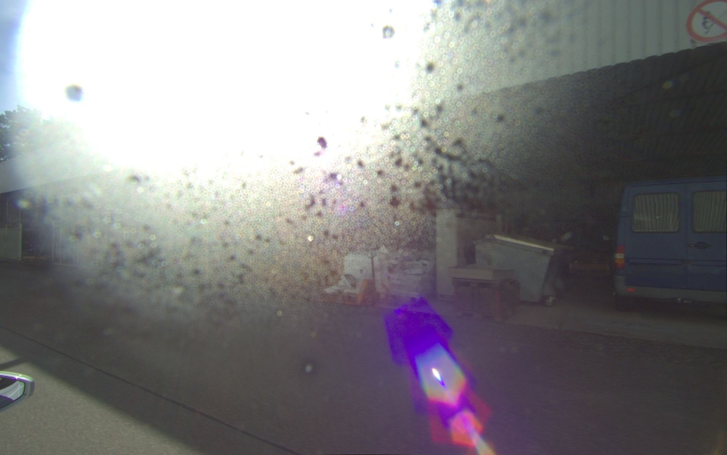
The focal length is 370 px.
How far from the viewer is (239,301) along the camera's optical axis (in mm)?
8149

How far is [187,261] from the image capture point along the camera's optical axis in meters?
12.2

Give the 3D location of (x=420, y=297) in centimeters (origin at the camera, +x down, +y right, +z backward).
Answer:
(130, 122, -804)

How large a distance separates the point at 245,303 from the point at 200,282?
12.6 ft

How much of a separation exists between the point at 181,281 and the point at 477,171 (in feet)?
44.7

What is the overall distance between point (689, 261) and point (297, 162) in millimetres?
15603

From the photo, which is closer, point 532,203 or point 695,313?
point 695,313

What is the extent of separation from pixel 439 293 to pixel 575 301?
119 inches

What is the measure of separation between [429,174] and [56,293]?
50.5 feet

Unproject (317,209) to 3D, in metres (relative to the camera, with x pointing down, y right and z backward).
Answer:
(-0.62, -1.22, -9.82)

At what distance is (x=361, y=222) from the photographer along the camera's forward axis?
32.5 ft

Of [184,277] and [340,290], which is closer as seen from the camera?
[340,290]

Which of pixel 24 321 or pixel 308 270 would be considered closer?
pixel 24 321

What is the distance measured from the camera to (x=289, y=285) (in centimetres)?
923

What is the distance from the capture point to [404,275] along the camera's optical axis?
8212 millimetres

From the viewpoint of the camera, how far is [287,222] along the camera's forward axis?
10.5 meters

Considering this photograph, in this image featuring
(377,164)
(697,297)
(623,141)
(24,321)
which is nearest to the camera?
(697,297)

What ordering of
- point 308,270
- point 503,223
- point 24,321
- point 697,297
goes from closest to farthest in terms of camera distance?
point 697,297 < point 24,321 < point 308,270 < point 503,223

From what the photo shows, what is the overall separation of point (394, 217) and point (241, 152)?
9.55m

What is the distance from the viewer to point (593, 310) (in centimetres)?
732

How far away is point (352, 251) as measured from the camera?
9538 millimetres

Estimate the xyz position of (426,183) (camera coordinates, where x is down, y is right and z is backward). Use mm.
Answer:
(-2615, 3341, -19780)

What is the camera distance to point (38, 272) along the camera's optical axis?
14.5 meters
